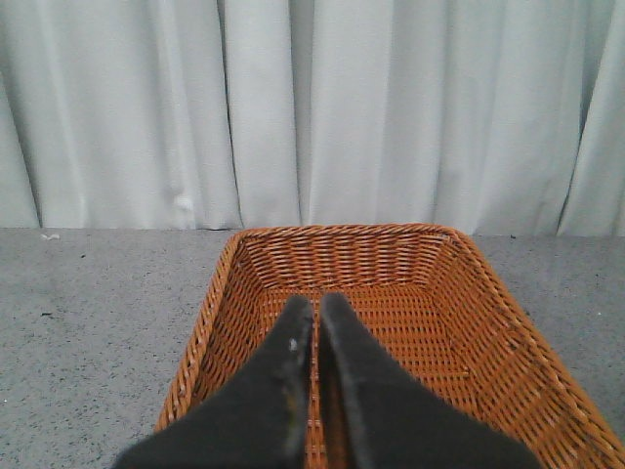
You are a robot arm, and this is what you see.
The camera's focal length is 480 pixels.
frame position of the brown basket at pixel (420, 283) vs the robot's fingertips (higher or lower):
Higher.
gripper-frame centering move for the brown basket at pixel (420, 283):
11.8 centimeters to the right, then 17.2 centimeters down.
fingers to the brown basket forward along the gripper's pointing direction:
34.9 centimeters.
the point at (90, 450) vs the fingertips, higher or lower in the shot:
Lower.
